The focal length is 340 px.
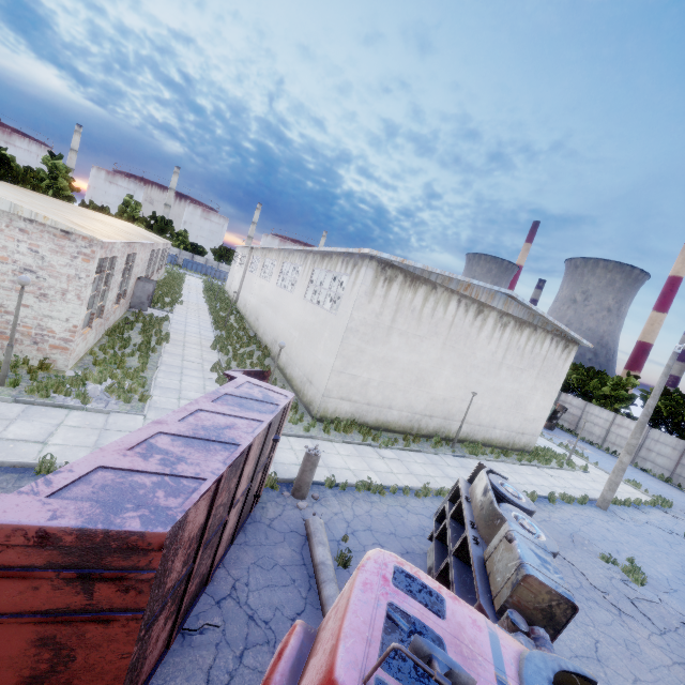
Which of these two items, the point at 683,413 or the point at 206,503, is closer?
the point at 206,503

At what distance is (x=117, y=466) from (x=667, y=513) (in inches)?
1128

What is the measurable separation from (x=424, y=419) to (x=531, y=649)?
14342 mm

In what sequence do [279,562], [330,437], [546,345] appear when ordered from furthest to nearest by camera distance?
[546,345] > [330,437] > [279,562]

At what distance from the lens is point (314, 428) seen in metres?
15.2

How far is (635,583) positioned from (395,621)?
12.0 meters

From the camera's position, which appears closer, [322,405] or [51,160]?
[322,405]

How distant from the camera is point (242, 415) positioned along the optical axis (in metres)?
6.57

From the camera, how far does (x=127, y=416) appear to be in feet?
35.9

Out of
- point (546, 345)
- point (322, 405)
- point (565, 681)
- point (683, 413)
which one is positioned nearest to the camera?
point (565, 681)

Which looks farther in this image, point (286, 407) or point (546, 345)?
point (546, 345)

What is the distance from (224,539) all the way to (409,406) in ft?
41.8

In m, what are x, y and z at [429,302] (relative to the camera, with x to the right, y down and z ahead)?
(4.27, -1.97, 16.78)

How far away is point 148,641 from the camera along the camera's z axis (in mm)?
4195

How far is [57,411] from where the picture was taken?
33.2 ft

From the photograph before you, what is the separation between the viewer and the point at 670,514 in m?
20.5

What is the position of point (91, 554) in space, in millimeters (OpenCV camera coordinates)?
(-2403, 2034, 3279)

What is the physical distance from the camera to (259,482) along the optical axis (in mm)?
8406

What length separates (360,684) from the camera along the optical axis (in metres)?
2.56

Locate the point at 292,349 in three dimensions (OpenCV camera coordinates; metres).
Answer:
(-3.04, 0.43, 20.94)

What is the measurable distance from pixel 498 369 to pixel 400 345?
7.07 metres

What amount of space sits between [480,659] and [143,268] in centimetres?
3091

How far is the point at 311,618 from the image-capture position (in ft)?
21.4
